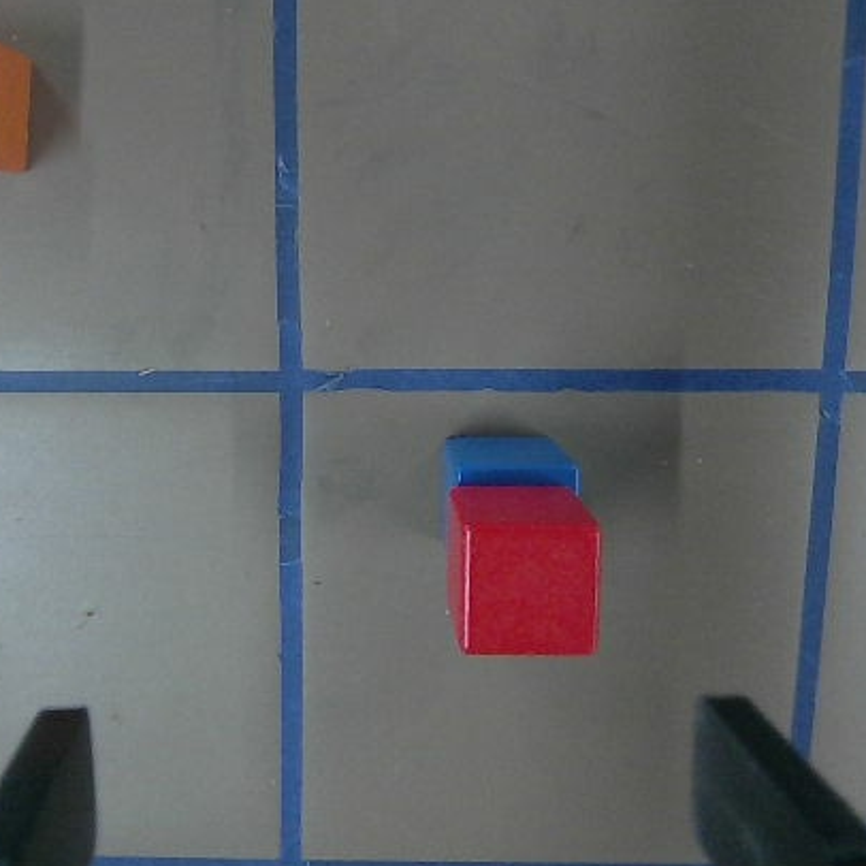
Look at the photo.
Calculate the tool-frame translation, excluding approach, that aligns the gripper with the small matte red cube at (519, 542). Move 6.0cm to the right and 2.6cm down.
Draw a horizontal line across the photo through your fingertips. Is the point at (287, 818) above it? No.
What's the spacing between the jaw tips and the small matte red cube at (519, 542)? About 20.0cm straight-line.
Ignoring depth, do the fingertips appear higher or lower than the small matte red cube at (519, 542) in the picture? In the picture, the fingertips appear lower than the small matte red cube at (519, 542).
